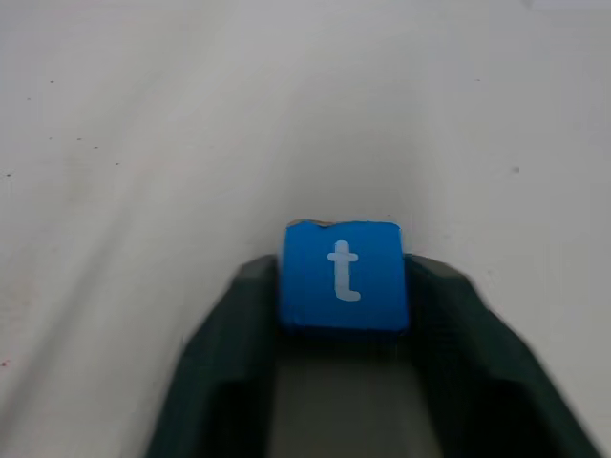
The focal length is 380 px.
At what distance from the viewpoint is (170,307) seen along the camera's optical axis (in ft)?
0.329

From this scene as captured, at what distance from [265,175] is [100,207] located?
53 mm

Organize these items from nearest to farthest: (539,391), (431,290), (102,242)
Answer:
(539,391)
(431,290)
(102,242)

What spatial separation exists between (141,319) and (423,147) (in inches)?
4.09

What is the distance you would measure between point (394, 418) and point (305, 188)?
0.230 feet

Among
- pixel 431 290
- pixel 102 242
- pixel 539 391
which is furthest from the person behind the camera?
pixel 102 242

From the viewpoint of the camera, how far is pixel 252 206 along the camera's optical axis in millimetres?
119

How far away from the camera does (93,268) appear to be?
10.7 cm

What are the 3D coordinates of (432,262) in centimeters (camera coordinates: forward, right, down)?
(9.1, 3.2, 0.8)

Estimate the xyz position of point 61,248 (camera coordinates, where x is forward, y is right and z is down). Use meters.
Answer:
(0.110, -0.071, 0.006)

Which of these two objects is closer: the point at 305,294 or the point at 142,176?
the point at 305,294

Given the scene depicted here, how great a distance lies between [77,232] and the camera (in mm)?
113

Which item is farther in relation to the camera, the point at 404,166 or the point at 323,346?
the point at 404,166

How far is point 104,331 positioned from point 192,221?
39 mm

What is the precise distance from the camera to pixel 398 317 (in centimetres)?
8.3

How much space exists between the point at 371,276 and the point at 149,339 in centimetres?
5.8

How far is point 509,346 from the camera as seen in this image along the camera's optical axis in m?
0.065

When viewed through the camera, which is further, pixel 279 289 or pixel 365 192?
pixel 365 192

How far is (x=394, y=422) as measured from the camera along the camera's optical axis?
0.085m

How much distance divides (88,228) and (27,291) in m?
0.023

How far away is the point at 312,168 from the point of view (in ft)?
0.415

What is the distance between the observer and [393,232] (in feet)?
0.304

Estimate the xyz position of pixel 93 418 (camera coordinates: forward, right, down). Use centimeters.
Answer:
(8.5, -4.8, 4.3)
